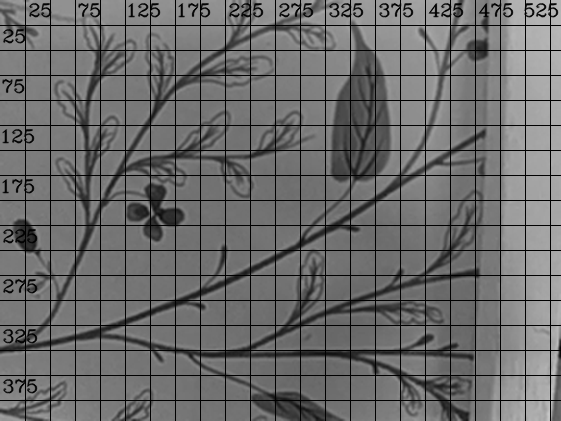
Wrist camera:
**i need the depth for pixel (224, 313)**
13.8 centimeters

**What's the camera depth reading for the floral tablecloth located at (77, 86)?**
13.8 centimeters

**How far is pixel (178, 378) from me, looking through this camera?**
13.9 centimeters

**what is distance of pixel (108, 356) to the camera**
14.0 centimeters

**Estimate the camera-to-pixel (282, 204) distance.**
13.6 centimeters

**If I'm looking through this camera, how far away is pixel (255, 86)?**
13.6 centimeters

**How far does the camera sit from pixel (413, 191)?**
13.5 centimeters

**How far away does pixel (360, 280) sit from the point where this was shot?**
13.6 centimeters

